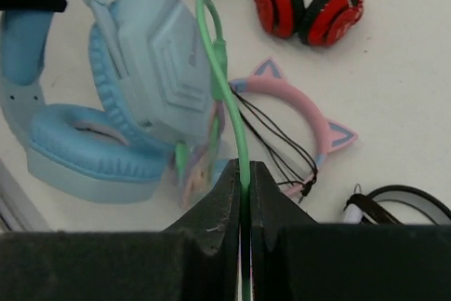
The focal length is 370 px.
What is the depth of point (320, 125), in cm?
48.3
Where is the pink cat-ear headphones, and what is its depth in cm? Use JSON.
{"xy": [266, 80], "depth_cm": 51.2}
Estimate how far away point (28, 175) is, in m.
0.48
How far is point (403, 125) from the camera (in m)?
0.51
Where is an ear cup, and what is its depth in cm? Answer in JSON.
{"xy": [97, 157], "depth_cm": 25.8}
